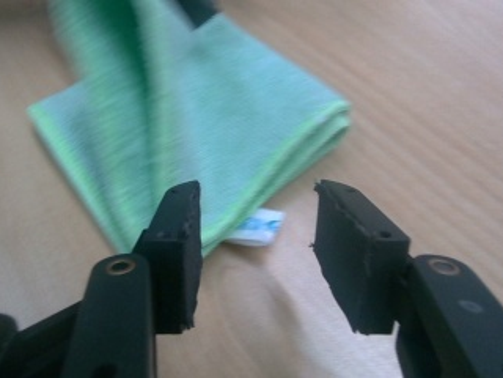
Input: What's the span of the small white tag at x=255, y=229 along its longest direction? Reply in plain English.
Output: The longest measurement of the small white tag at x=255, y=229 is around 23 mm.
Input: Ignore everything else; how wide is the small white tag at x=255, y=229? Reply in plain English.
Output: The real width of the small white tag at x=255, y=229 is roughly 15 mm.
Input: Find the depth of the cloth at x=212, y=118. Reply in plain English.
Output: The camera sees the cloth at x=212, y=118 at a depth of 173 mm.
